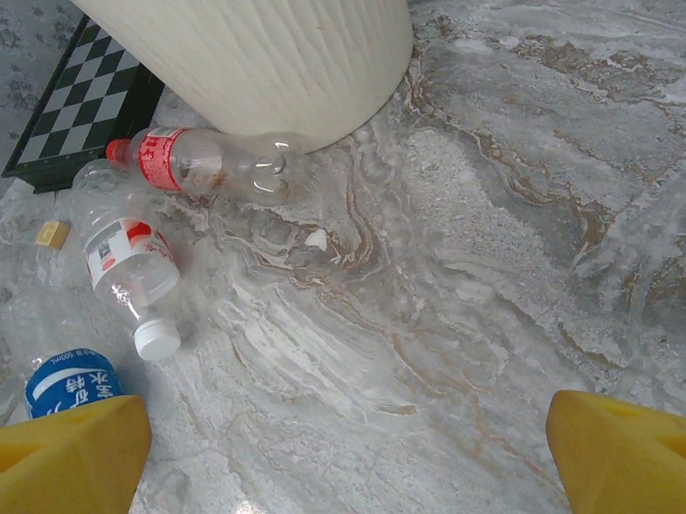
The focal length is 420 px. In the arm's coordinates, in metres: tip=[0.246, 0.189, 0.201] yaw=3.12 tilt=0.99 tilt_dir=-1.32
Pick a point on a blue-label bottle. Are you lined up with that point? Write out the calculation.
Blue-label bottle: pixel (66, 383)
Where the gripper would land if lowered vertically: (468, 453)
Error right in the picture ≈ -0.280 m
Error up in the picture ≈ 0.053 m
Picture right, in the arm's axes = (cos(yaw), sin(yaw)) = (cos(3.12), sin(3.12)) = (-1.000, 0.022)
Picture up, in the arm's axes = (-sin(yaw), cos(yaw)) = (-0.022, -1.000)
Move = error right · picture right + error up · picture up = -0.280 · (-1.000, 0.022) + 0.053 · (-0.022, -1.000) = (0.279, -0.059) m
Goal = tip + move = (0.246, 0.189) + (0.279, -0.059) = (0.525, 0.130) m
Distance to move = √(0.279² + (-0.059)²) = 0.285 m
Lined up (within 0.02 m)? 0.285 ≥ 0.02, so no
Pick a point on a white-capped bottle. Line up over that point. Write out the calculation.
White-capped bottle: pixel (129, 268)
Where the gripper would land if lowered vertically: (468, 453)
Error right in the picture ≈ -0.242 m
Error up in the picture ≈ 0.142 m
Picture right, in the arm's axes = (cos(yaw), sin(yaw)) = (cos(3.12), sin(3.12)) = (-1.000, 0.022)
Picture up, in the arm's axes = (-sin(yaw), cos(yaw)) = (-0.022, -1.000)
Move = error right · picture right + error up · picture up = -0.242 · (-1.000, 0.022) + 0.142 · (-0.022, -1.000) = (0.239, -0.147) m
Goal = tip + move = (0.246, 0.189) + (0.239, -0.147) = (0.485, 0.042) m
Distance to move = √(0.239² + (-0.147)²) = 0.281 m
Already lined up (within 0.02 m)? 0.281 ≥ 0.02, so no
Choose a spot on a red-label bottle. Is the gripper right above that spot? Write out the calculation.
Red-label bottle: pixel (198, 161)
Where the gripper would land if lowered vertically: (468, 453)
Error right in the picture ≈ -0.188 m
Error up in the picture ≈ 0.237 m
Picture right, in the arm's axes = (cos(yaw), sin(yaw)) = (cos(3.12), sin(3.12)) = (-1.000, 0.022)
Picture up, in the arm's axes = (-sin(yaw), cos(yaw)) = (-0.022, -1.000)
Move = error right · picture right + error up · picture up = -0.188 · (-1.000, 0.022) + 0.237 · (-0.022, -1.000) = (0.183, -0.241) m
Goal = tip + move = (0.246, 0.189) + (0.183, -0.241) = (0.429, -0.052) m
Distance to move = √(0.183² + (-0.241)²) = 0.303 m
Lined up (within 0.02 m)? 0.303 ≥ 0.02, so no
